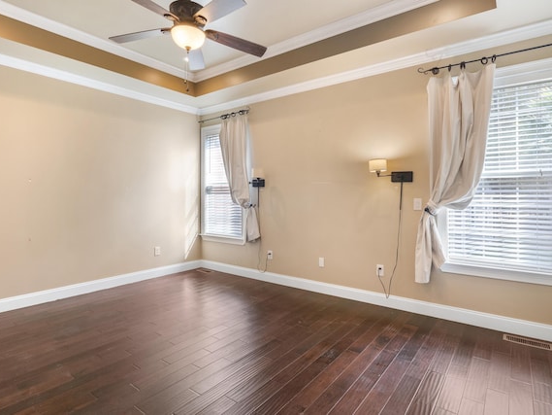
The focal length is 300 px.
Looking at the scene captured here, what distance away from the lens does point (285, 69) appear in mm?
3788

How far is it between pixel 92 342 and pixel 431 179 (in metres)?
3.68

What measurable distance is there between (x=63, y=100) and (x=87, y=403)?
3649 mm

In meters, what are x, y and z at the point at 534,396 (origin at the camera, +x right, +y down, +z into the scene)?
(1.71, 1.25, 1.98)

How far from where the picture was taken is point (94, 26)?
3384 mm

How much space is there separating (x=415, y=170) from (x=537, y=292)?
1591 millimetres

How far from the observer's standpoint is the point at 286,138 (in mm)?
4471

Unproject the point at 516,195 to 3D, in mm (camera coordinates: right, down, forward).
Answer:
(2323, -112, 2882)

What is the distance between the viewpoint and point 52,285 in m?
3.89

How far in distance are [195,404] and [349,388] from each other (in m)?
1.02

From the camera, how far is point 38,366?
2360 millimetres

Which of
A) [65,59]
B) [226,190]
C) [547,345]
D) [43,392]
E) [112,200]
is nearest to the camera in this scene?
[43,392]

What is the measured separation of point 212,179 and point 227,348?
11.3 feet

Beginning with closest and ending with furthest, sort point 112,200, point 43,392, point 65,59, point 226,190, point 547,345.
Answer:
point 43,392, point 547,345, point 65,59, point 112,200, point 226,190

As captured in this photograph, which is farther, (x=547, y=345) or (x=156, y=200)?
(x=156, y=200)

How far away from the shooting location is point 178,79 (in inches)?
184

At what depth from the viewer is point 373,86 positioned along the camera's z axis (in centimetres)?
365

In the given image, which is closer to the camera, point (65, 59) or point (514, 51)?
point (514, 51)

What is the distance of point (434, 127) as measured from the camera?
3.15 metres

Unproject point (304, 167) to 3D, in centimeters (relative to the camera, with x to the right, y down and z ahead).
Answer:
(40, -57, 431)

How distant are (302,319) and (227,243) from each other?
2375mm

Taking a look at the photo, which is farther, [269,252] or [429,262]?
[269,252]

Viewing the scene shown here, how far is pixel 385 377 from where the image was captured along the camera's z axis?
86.0 inches
